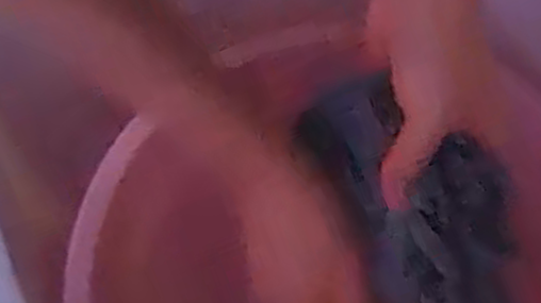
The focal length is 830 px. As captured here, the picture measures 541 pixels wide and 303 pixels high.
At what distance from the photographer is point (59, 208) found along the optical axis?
19.70 inches

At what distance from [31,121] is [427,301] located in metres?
0.257

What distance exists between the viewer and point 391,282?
41.2 centimetres

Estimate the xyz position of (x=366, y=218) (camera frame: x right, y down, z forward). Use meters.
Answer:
(0.049, 0.034, 0.416)

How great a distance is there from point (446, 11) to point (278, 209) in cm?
12.8

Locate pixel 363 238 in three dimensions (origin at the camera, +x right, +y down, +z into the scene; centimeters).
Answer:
(4.7, 4.4, 41.7)

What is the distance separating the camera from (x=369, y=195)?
416 millimetres

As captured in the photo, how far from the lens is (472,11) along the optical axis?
0.383 m

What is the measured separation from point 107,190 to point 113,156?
2.0cm

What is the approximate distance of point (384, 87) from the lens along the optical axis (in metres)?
0.410

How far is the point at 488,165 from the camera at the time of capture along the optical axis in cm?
39.0

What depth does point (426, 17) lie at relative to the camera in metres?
0.391

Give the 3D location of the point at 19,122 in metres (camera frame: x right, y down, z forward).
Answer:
(-0.144, -0.017, 0.500)

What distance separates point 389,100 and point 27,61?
0.226 meters

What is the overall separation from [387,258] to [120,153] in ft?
0.549

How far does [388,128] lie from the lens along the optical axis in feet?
1.347

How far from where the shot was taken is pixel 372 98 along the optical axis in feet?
1.351

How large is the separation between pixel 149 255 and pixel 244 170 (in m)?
0.139
